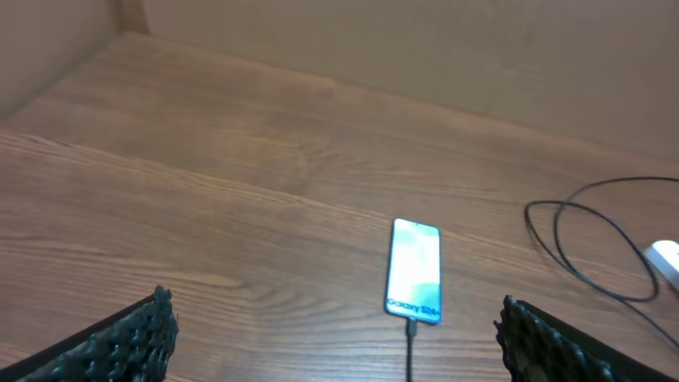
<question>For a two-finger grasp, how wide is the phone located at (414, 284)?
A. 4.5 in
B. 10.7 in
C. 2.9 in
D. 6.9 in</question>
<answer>C.</answer>
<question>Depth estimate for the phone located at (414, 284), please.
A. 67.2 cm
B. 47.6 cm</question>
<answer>B.</answer>
